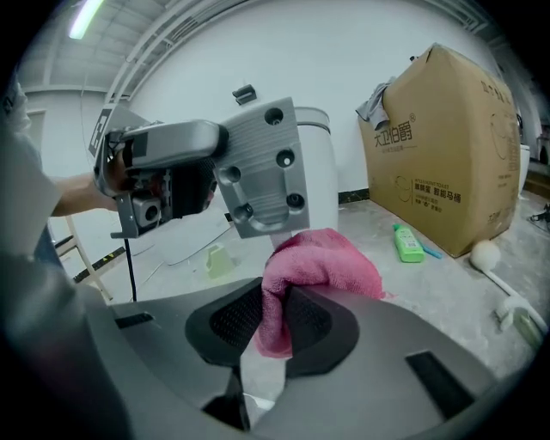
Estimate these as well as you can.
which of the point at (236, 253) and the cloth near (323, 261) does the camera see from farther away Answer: point at (236, 253)
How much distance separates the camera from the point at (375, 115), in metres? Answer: 0.435
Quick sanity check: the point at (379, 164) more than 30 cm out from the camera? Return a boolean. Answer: true
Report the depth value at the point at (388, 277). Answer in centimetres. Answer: 28.8
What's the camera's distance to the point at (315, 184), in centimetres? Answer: 32.5
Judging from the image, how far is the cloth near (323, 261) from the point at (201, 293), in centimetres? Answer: 8.8
